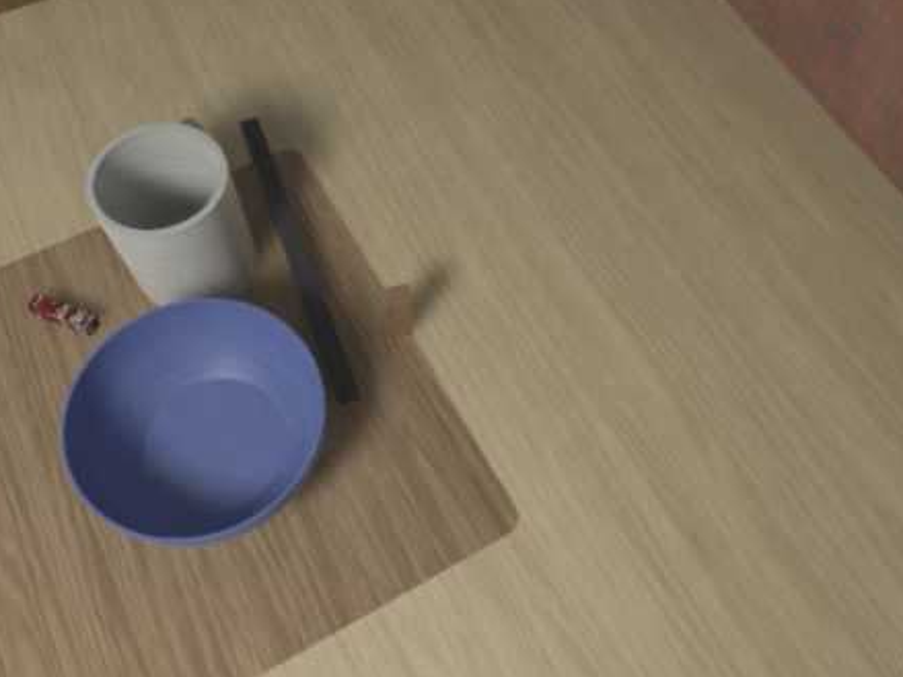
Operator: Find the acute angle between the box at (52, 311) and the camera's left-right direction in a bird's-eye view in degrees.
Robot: approx. 20°
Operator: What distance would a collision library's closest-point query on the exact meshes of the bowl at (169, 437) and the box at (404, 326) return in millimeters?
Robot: approx. 67 mm
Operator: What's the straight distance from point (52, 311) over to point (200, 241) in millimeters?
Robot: approx. 144 mm
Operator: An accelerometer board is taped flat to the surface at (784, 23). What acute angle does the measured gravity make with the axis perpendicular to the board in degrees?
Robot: approx. 90°
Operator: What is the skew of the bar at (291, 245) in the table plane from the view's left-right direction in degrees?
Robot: approx. 69°
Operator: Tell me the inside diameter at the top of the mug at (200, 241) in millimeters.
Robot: approx. 85 mm
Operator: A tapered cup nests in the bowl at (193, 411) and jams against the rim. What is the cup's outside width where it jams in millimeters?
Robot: approx. 162 mm
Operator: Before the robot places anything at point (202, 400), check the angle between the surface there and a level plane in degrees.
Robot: approx. 0°
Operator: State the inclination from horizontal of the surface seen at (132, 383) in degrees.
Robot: approx. 53°
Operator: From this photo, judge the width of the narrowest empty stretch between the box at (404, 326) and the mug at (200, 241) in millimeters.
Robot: approx. 115 mm
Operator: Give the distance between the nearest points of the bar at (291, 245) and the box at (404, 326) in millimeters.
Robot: approx. 40 mm
